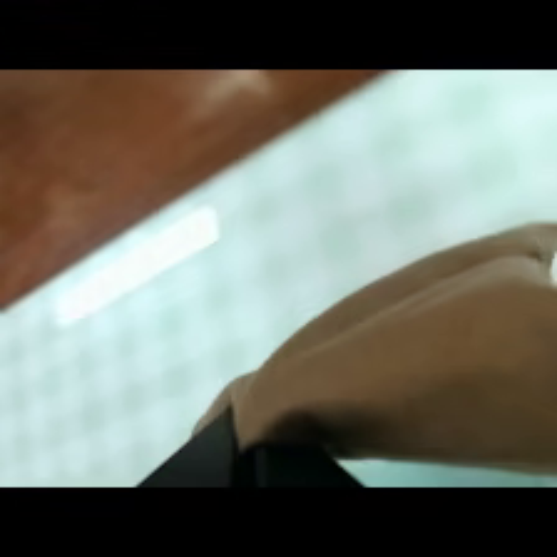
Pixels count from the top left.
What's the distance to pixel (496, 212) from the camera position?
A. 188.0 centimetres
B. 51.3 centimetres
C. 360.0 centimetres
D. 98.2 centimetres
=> B.
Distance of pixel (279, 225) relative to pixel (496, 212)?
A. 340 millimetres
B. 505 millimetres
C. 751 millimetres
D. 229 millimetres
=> D.
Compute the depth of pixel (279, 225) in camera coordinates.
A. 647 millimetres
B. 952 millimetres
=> A.
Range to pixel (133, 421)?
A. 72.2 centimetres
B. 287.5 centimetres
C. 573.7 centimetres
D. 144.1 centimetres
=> A.
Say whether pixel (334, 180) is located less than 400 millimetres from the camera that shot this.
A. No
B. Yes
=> A.
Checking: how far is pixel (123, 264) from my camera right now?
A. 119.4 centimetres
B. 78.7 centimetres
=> B.
